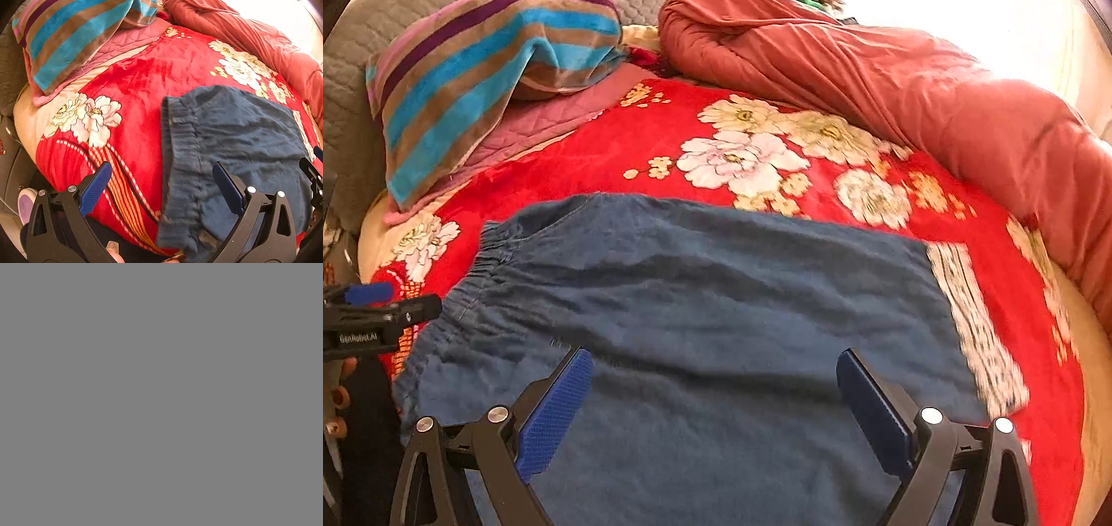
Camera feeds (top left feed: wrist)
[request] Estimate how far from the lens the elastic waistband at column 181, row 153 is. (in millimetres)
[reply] 146 mm
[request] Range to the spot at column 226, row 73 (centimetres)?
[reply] 27.9 cm
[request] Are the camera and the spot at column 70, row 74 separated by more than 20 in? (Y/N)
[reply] N
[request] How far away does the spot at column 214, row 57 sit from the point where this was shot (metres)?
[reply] 0.322 m
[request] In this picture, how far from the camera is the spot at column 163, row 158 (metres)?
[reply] 0.156 m
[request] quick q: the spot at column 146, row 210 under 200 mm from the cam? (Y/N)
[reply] Y
